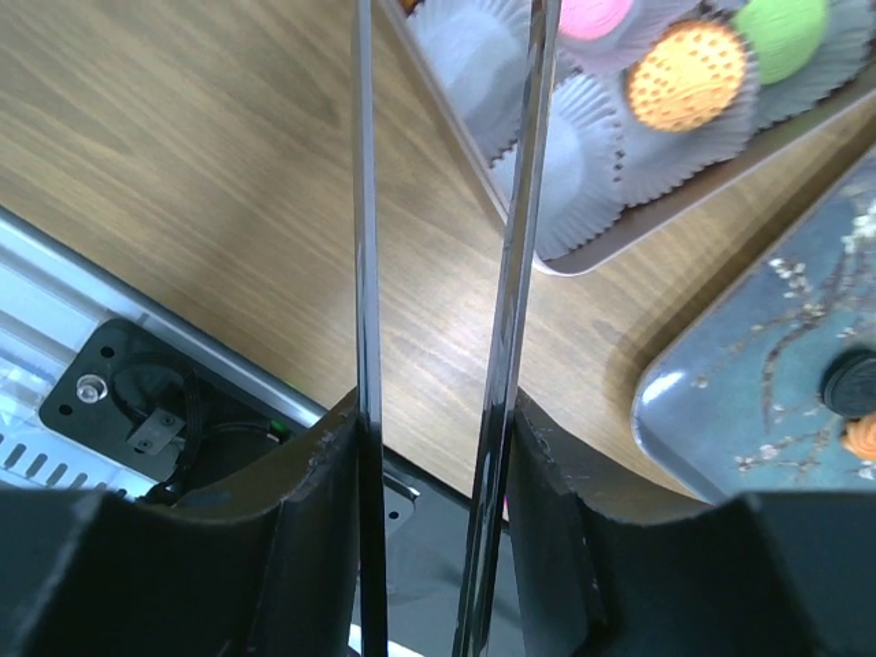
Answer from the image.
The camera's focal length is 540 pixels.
Moving straight along its axis, the tool tip reaches the level of the paper cup at (579,201) after 134 millimeters.
The camera is separated from the orange cookie at (689,78) by 235 millimeters.
To be in line with the paper cup at (579,201), the fingertips should slide 70 millimeters right.
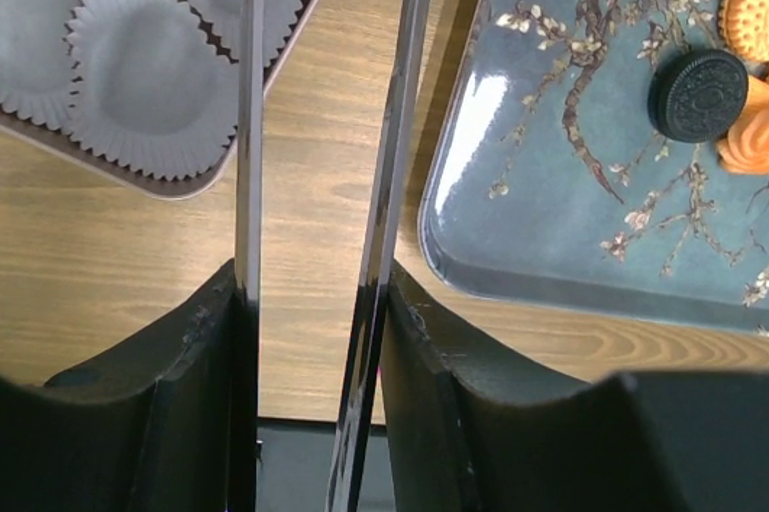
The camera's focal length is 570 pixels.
Moving straight along its axis, the tool tip reaches the level of the round orange cookie at (749,6) after 154 millimeters.
The camera is separated from the blue blossom-patterned tray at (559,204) by 293 millimeters.
To be in line with the round orange cookie at (749,6), the fingertips should slide 203 millimeters right.
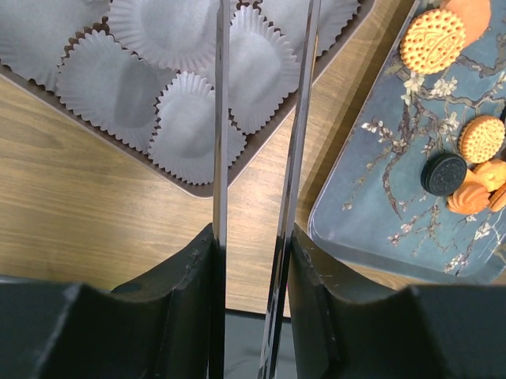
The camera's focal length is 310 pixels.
Moving straight along its axis, the tool tip reaches the level of the blue blossom-patterned tray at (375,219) after 104 millimeters.
The camera is separated from the round orange cookie at (435,37) by 246 millimeters.
To be in line with the round orange cookie at (435,37), the fingertips should slide 147 millimeters right.
